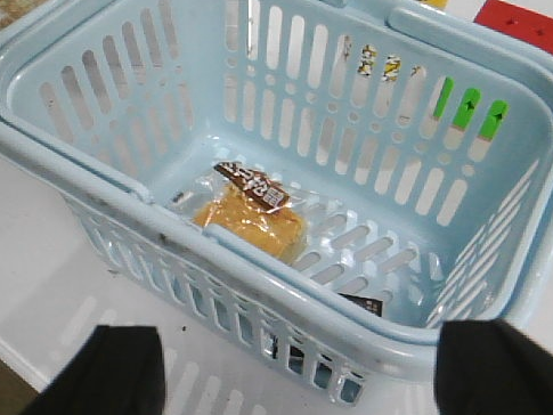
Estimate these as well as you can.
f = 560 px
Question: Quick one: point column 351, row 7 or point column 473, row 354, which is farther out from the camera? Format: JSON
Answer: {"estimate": "point column 351, row 7"}

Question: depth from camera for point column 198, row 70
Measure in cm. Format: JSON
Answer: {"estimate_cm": 46.4}

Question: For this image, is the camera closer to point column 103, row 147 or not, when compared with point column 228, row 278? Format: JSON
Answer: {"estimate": false}

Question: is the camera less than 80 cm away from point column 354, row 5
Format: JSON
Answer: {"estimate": true}

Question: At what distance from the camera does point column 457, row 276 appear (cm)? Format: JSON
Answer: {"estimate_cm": 37.9}

